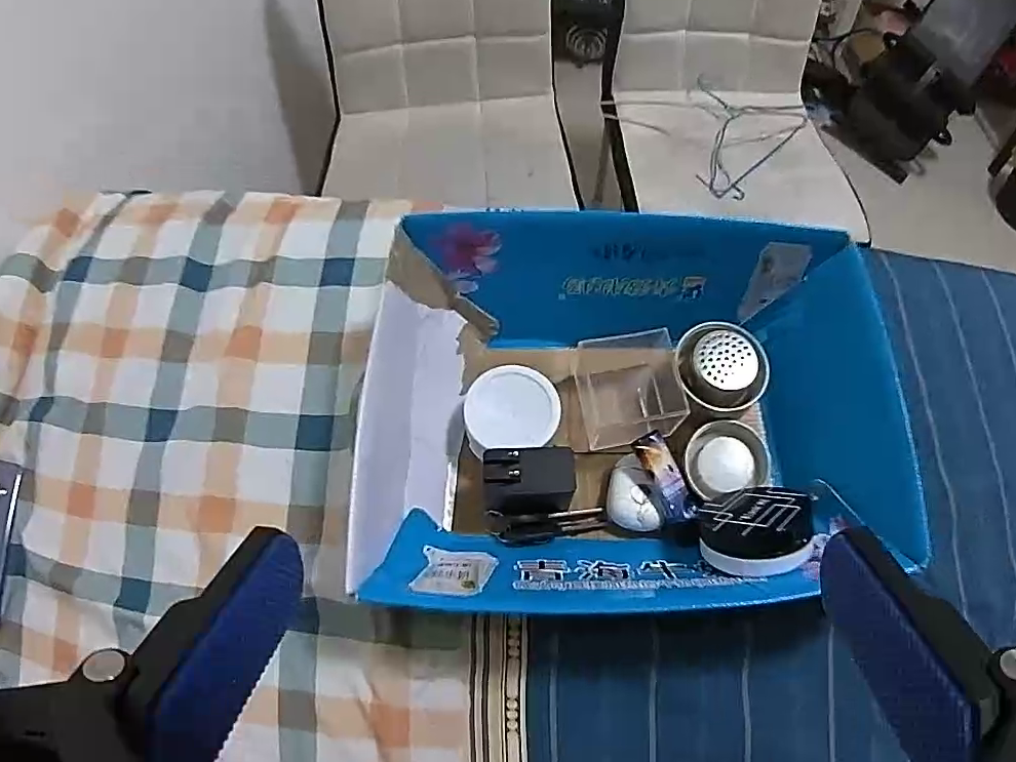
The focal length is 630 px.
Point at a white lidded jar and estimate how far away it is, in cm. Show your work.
Pixel: (510, 410)
Endpoints: (463, 414), (561, 401)
Size in the image = √((561 - 463)² + (414 - 401)²) = 99 px
True size ≈ 6.7 cm
Distance from the camera = focal length · true size / size in the image = 630 · 6.7 / 99 = 42.6 cm
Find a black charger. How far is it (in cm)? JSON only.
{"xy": [531, 477], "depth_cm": 39.1}
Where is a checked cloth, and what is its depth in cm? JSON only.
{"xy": [166, 367], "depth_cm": 46.5}
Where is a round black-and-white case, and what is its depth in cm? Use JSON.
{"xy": [756, 533], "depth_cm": 34.3}
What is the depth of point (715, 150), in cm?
103.9
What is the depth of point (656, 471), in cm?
41.5
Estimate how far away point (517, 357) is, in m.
0.486
